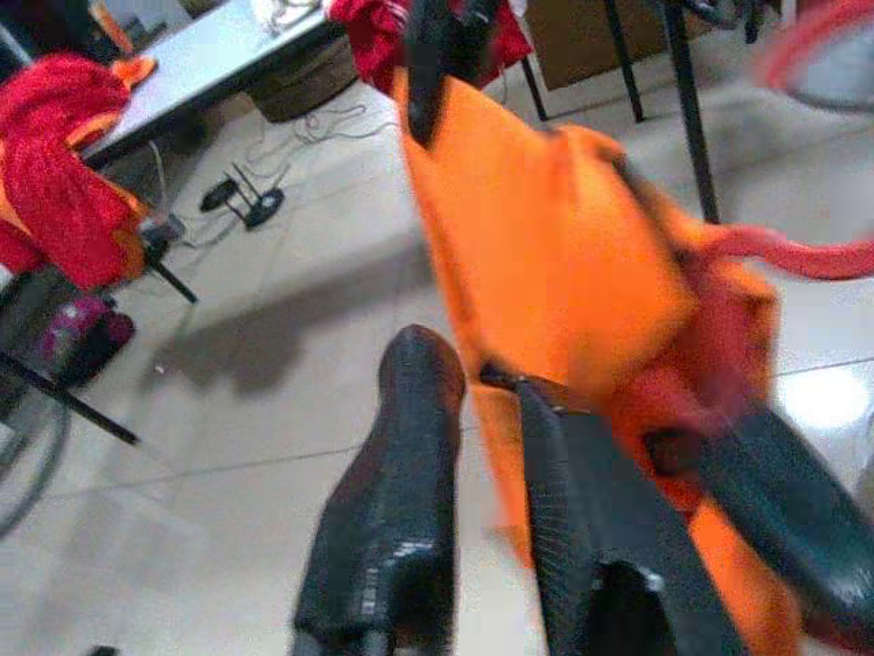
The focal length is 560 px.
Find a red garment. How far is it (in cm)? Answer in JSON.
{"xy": [68, 99], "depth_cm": 91.7}
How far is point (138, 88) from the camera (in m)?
1.040
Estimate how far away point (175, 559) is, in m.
1.147
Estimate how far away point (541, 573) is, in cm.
7.3
